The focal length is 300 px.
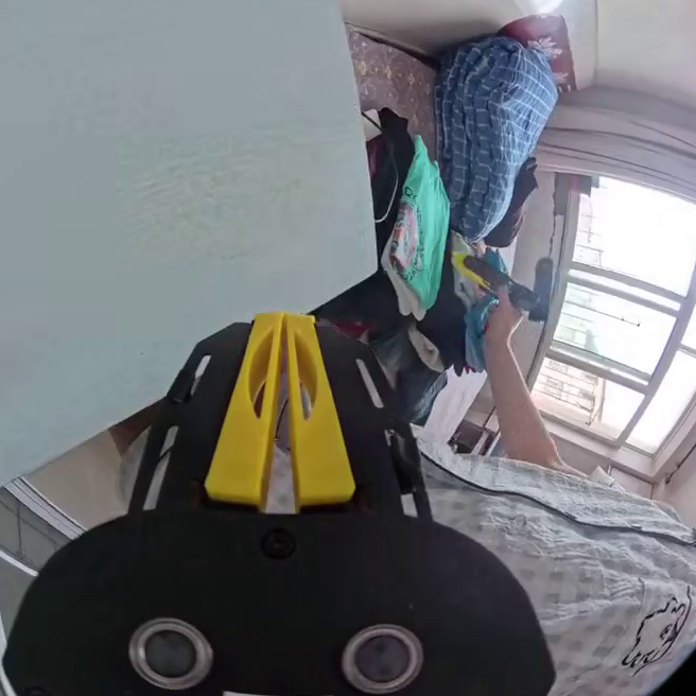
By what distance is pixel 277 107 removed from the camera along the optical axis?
7.47 inches

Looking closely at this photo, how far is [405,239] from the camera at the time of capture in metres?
0.540

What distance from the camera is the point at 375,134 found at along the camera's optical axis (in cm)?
49.0

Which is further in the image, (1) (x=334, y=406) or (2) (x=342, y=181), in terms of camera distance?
(2) (x=342, y=181)

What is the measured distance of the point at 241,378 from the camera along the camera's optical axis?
0.086m

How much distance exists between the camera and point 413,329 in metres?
0.813

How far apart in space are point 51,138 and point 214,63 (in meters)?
0.127

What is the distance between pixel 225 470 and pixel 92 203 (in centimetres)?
18.1

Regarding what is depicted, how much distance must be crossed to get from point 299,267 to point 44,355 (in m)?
0.227

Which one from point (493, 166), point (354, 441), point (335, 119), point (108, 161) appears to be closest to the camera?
point (354, 441)

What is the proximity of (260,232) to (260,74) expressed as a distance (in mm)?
134

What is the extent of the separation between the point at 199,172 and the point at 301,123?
0.355ft

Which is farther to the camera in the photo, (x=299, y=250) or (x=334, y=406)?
(x=299, y=250)

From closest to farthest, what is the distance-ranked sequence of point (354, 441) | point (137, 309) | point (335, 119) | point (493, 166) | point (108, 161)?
point (354, 441) → point (108, 161) → point (137, 309) → point (335, 119) → point (493, 166)

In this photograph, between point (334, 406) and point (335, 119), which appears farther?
point (335, 119)

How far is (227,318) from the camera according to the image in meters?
0.237

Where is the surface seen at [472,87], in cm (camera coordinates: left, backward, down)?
(-39.6, -61.3, -70.3)

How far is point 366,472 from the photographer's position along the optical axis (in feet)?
0.233

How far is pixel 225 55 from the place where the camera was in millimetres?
138

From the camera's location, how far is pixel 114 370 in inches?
6.87

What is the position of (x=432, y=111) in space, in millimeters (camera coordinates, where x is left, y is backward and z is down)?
(-288, -713, -683)

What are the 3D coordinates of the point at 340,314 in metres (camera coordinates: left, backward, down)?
(0.018, -0.700, -0.077)

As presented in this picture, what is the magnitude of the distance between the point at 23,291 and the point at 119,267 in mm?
67
